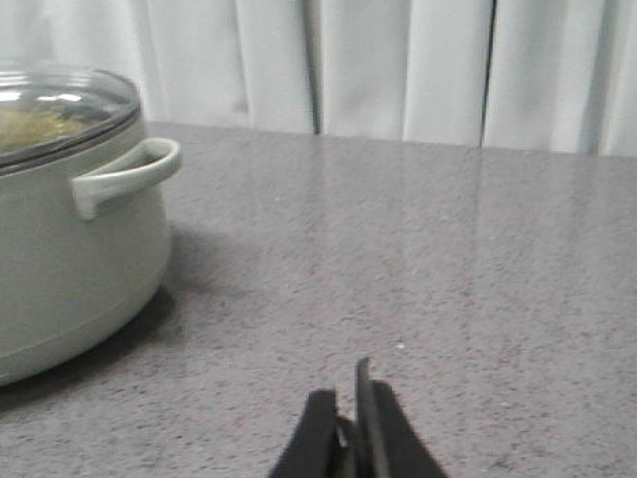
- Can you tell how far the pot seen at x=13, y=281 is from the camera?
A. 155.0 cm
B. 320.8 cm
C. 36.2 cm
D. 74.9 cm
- C
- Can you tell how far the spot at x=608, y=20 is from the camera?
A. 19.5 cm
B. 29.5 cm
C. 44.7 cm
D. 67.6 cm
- D
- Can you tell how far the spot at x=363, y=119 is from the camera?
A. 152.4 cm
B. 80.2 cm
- B
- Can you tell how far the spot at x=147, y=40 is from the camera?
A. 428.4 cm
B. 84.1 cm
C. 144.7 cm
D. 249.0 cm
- B
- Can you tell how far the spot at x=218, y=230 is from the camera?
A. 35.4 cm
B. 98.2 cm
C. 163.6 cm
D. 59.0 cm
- D
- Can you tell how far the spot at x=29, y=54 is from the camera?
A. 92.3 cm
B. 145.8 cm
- A
